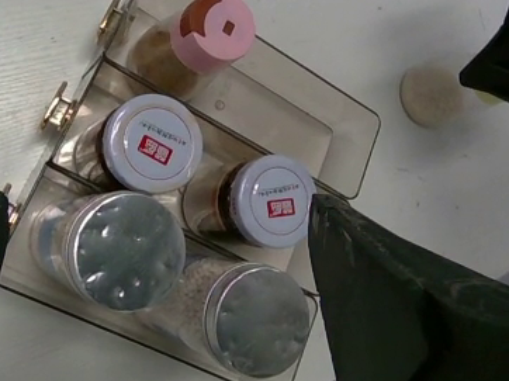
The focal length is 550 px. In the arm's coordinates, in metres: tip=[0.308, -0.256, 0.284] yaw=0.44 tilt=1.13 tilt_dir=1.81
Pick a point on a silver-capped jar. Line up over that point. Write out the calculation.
Silver-capped jar: at (116, 246)
Going straight down, the gripper lands at: (17, 236)
Error right in the image ≈ 0.026 m
Error up in the image ≈ -0.009 m
Image right, in the arm's axes = (cos(yaw), sin(yaw)) = (cos(0.44), sin(0.44)) = (0.905, 0.426)
Image up, in the arm's axes = (-sin(yaw), cos(yaw)) = (-0.426, 0.905)
Move = error right * image right + error up * image up = 0.026 * (0.905, 0.426) + (-0.009) * (-0.426, 0.905) = (0.027, 0.003) m
Goal = tip + move = (0.308, -0.256) + (0.027, 0.003) = (0.335, -0.253) m
Distance to move = sqrt(0.027^2 + 0.003^2) = 0.027 m
Lined up already (within 0.02 m)? 0.027 >= 0.02, so no
